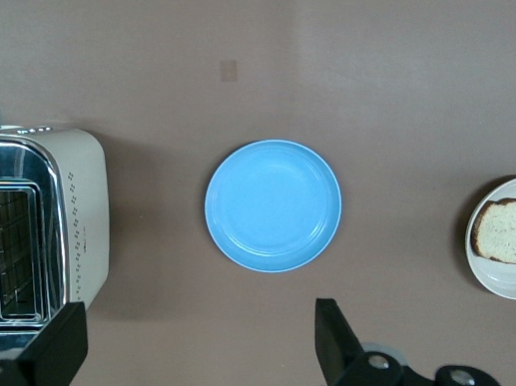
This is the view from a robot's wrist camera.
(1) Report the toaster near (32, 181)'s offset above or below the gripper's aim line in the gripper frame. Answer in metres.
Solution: up: 0.025m
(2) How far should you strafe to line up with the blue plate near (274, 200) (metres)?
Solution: right: 0.080m
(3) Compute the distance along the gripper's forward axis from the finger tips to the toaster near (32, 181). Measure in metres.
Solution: 0.222m
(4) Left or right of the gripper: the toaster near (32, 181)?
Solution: left
